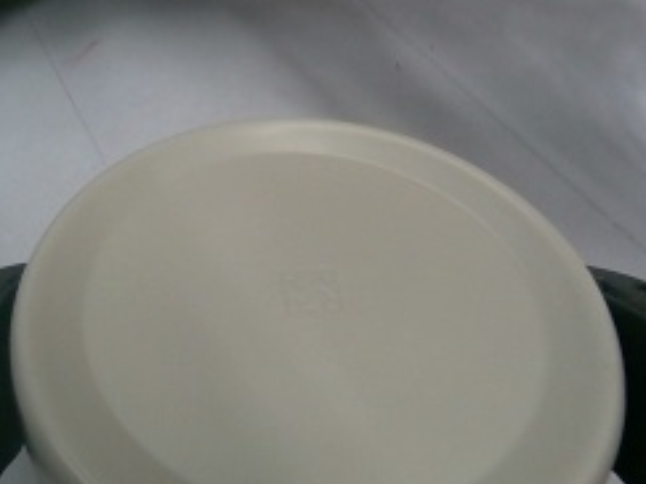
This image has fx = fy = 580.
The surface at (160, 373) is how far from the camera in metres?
0.066
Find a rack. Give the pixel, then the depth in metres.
Rack not found
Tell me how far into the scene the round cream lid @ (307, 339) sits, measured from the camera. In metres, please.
0.072
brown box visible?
No
